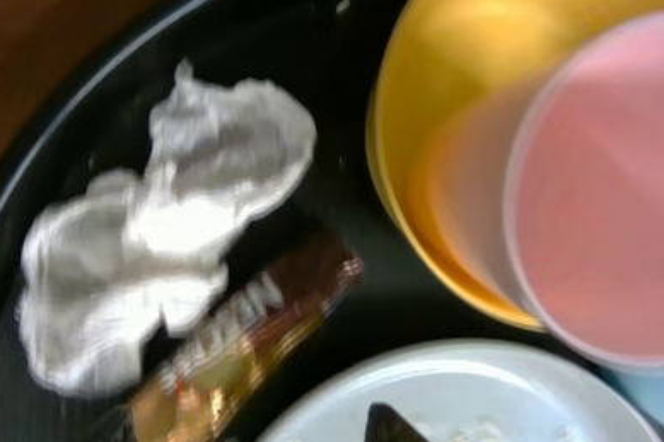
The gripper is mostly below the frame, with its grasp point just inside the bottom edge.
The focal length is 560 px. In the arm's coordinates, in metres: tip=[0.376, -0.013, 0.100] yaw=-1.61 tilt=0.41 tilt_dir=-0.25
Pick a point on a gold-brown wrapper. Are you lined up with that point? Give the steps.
Gold-brown wrapper: at (239, 348)
Going straight down, the gripper lands at: (227, 320)
Offset right in the picture ≈ 0.004 m
Offset up in the picture ≈ -0.010 m
Picture right, in the arm's axes = (cos(yaw), sin(yaw)) = (cos(-1.61), sin(-1.61)) = (-0.039, -0.999)
Picture up, in the arm's axes = (-sin(yaw), cos(yaw)) = (0.999, -0.039)
Move = offset right × picture right + offset up × picture up = 0.004 × (-0.039, -0.999) + (-0.010) × (0.999, -0.039) = (-0.010, -0.004) m
Goal = tip + move = (0.376, -0.013) + (-0.010, -0.004) = (0.366, -0.017) m
Distance to move = √((-0.010)² + (-0.004)²) = 0.011 m
Lined up (within 0.02 m)? 0.011 < 0.02, so yes
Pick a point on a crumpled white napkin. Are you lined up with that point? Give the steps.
Crumpled white napkin: at (169, 222)
Going straight down, the gripper lands at: (227, 320)
Offset right in the picture ≈ -0.018 m
Offset up in the picture ≈ 0.035 m
Picture right, in the arm's axes = (cos(yaw), sin(yaw)) = (cos(-1.61), sin(-1.61)) = (-0.039, -0.999)
Picture up, in the arm's axes = (-sin(yaw), cos(yaw)) = (0.999, -0.039)
Move = offset right × picture right + offset up × picture up = -0.018 × (-0.039, -0.999) + 0.035 × (0.999, -0.039) = (0.036, 0.017) m
Goal = tip + move = (0.376, -0.013) + (0.036, 0.017) = (0.412, 0.004) m
Distance to move = √(0.036² + 0.017²) = 0.040 m
Lined up (within 0.02 m)? 0.040 ≥ 0.02, so no
